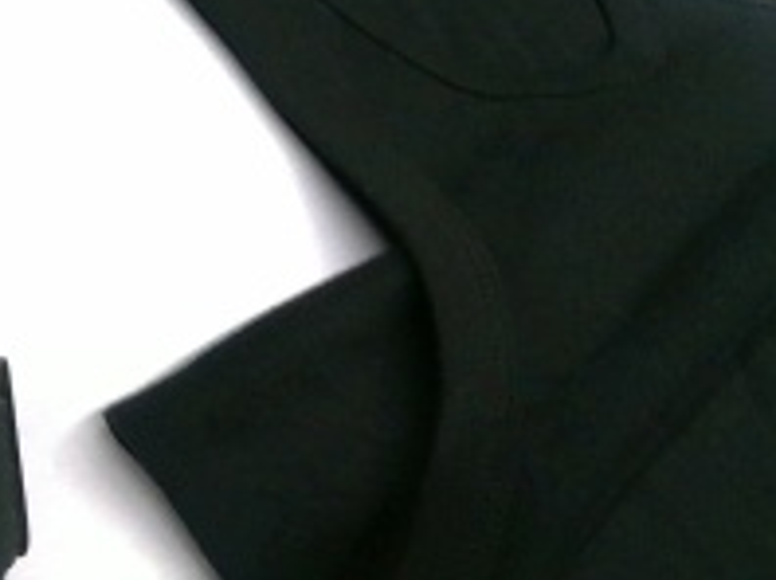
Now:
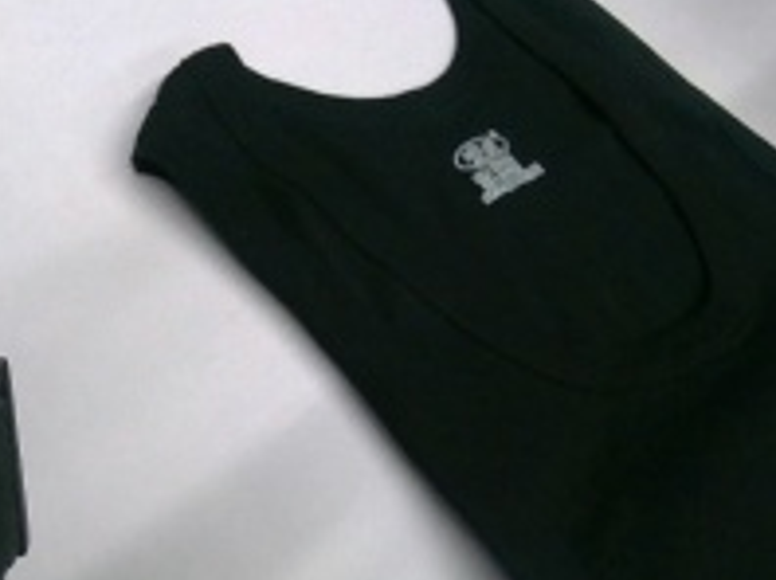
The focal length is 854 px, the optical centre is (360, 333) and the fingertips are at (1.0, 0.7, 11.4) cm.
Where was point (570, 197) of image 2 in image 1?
out of view
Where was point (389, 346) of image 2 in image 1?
[273, 21]
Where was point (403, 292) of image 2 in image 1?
out of view
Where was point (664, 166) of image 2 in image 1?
out of view
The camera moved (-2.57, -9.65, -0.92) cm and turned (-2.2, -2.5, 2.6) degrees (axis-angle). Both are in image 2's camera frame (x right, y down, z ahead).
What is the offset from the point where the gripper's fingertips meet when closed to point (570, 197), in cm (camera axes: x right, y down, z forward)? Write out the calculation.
In image 1: out of view, so can't triangulate
Depth ~ 28.8 cm
Right of the camera = (x - centre x) * depth / focal length = (570 - 360) * 28.8 / 854 = 7.1 cm
Down from the camera = (y - centre y) * depth / focal length = (197 - 333) * 28.8 / 854 = -4.6 cm
From the fingertips = (right, down, depth) - fingertips = (7.1, -4.6, 28.8) - (1.0, 0.7, 11.4) = (6.1, -5.3, 17.4) cm
Between the fingers? no
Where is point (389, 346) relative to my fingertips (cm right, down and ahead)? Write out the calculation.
In image 1: (273, 21)
Lens distortion: small
With the camera's turn undone = (273, 21) rotated by (2.2, 2.5, -2.6) degrees = (295, -12)
Shift in y = -12 - 346 = -358 px
Pixels from centre = -12 - 333 = -345 px
Depth = (focal length * move down - pixels from centre * move ahead) / shift = (854 * (-9.65) - (-345) * (-0.92)) / (-358) = (-8241.1 - 317.4) / (-358) = -8558.5 / (-358) = 23.9 cm
Right of the camera = (x - centre x) * depth / focal length = (389 - 360) * 23.9 / 854 = 0.8 cm
Down from the camera = (y - centre y) * depth / focal length = (346 - 333) * 23.9 / 854 = 0.4 cm
From the fingertips = (right, down, depth) - fingertips = (0.8, 0.4, 23.9) - (1.0, 0.7, 11.4) = (-0.2, -0.3, 12.5) cm
Between the fingers? no
